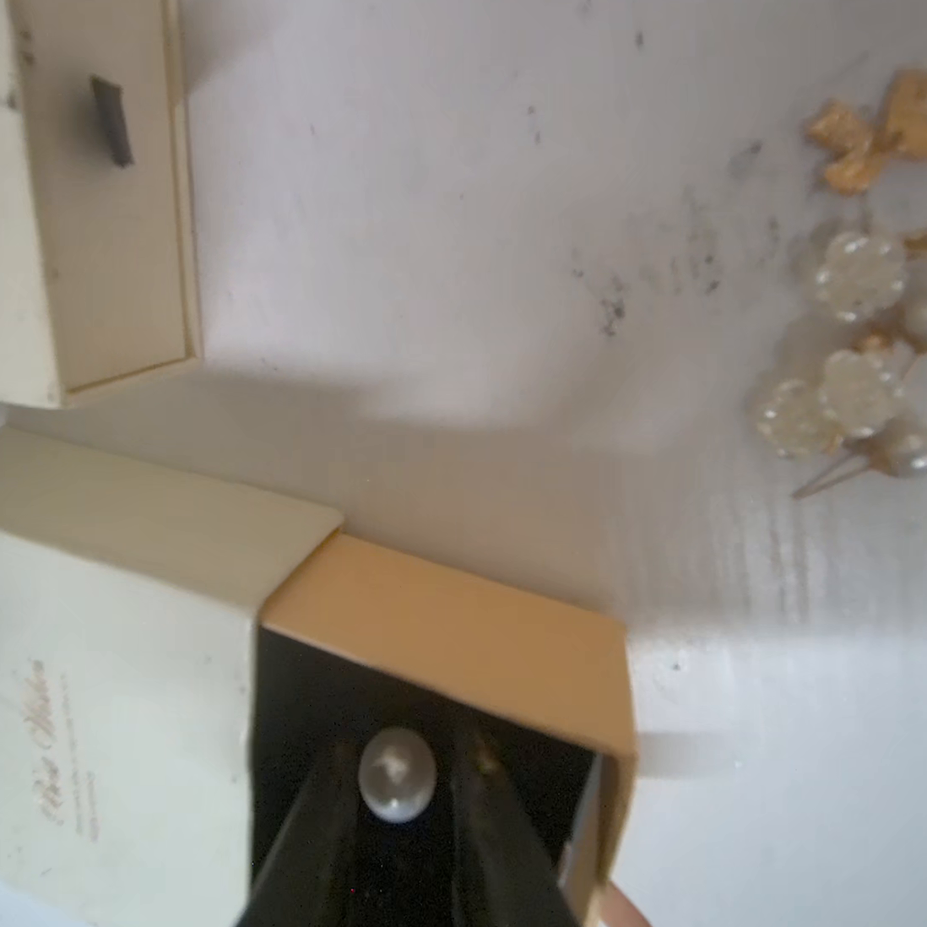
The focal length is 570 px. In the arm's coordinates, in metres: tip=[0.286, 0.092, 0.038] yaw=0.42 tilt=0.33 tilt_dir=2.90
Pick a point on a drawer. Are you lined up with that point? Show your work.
Drawer: at (457, 617)
Where the gripper would land: (424, 668)
Offset right in the picture ≈ 0.008 m
Offset up in the picture ≈ 0.021 m
Picture right, in the arm's axes = (cos(yaw), sin(yaw)) = (cos(0.42), sin(0.42)) = (0.913, 0.408)
Picture up, in the arm's axes = (-sin(yaw), cos(yaw)) = (-0.408, 0.913)
Move = offset right * picture right + offset up * picture up = 0.008 * (0.913, 0.408) + 0.021 * (-0.408, 0.913) = (-0.001, 0.022) m
New position = tip + move = (0.286, 0.092) + (-0.001, 0.022) = (0.285, 0.114) m
Length of the move = sqrt((-0.001)^2 + 0.022^2) = 0.022 m
Lined up (within 0.02 m)? 0.022 >= 0.02, so no
